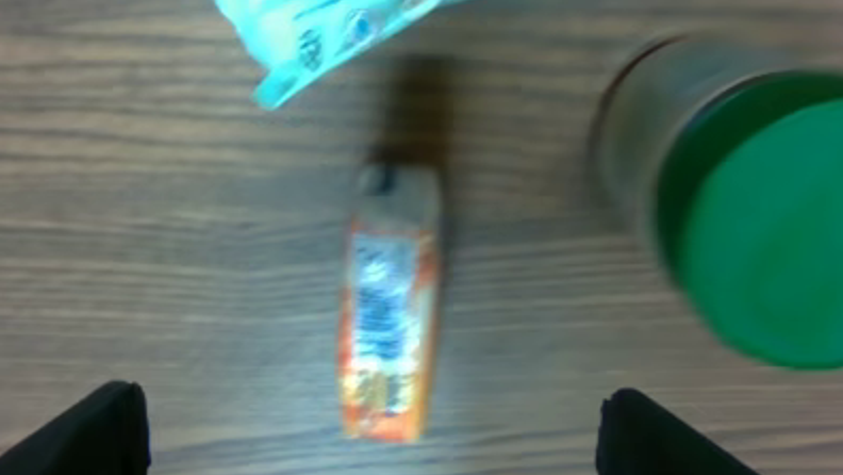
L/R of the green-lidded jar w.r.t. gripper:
right
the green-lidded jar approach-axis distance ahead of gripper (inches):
2.2
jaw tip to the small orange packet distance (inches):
3.7
